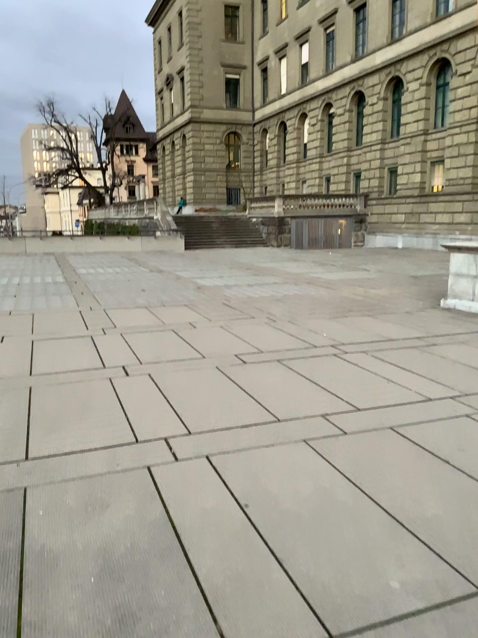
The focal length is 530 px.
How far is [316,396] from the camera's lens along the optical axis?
4.91 metres

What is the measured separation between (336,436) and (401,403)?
3.33ft

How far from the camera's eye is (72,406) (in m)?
4.53

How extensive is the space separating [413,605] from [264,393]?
111 inches

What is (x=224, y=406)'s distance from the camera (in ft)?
15.1

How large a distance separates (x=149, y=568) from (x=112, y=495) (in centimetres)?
74

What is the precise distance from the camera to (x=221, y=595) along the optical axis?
7.40 ft

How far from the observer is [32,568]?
2.44m

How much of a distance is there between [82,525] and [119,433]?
3.93ft

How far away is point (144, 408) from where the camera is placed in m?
4.48

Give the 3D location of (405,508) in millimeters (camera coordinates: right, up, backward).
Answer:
(934, -1092, -2941)

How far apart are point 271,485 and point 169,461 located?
0.75m

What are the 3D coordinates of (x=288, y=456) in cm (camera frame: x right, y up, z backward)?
(35, -98, -360)

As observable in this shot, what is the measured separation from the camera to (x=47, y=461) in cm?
351

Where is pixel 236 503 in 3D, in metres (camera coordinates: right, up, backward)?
(-0.01, -1.08, -2.99)

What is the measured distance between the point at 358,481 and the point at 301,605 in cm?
117

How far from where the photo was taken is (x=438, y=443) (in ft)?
12.5

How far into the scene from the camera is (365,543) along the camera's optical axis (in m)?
2.62
